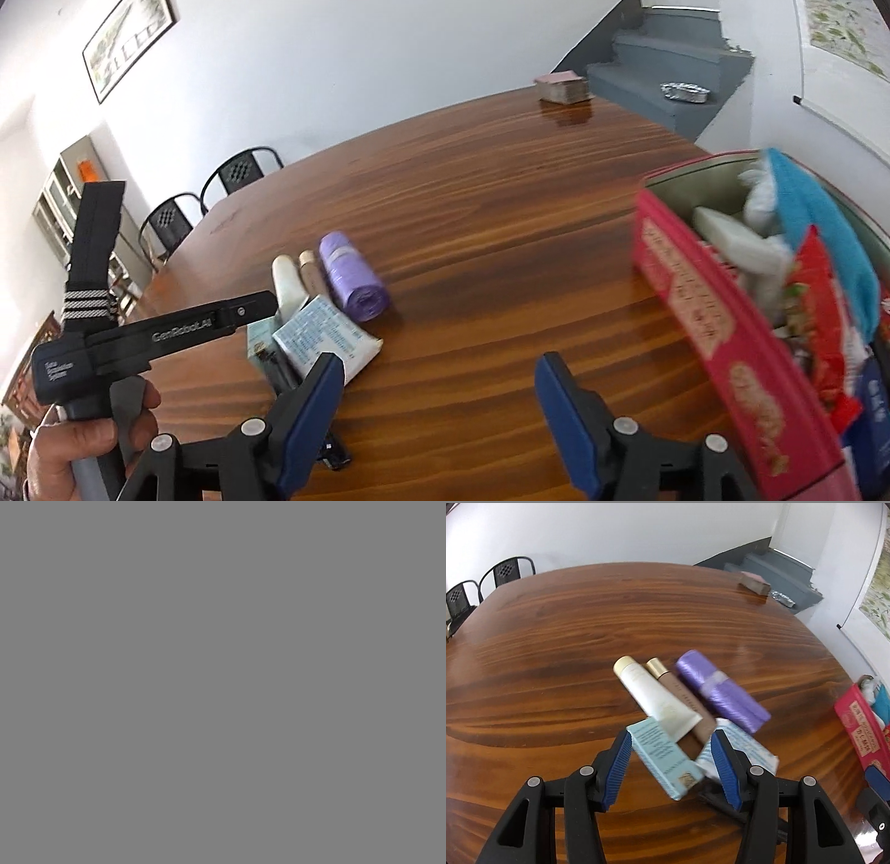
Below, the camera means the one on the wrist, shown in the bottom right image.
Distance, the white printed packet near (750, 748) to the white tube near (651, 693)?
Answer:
about 9.9 cm
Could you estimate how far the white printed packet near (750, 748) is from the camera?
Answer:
about 14.0 cm
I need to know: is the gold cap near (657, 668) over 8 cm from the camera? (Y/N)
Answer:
Y
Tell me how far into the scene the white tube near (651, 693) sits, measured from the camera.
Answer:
about 17.0 cm
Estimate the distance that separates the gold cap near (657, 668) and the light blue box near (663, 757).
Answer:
about 9.5 cm
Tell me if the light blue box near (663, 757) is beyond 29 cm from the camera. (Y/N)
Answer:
N
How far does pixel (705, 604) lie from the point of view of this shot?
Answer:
about 36.1 cm
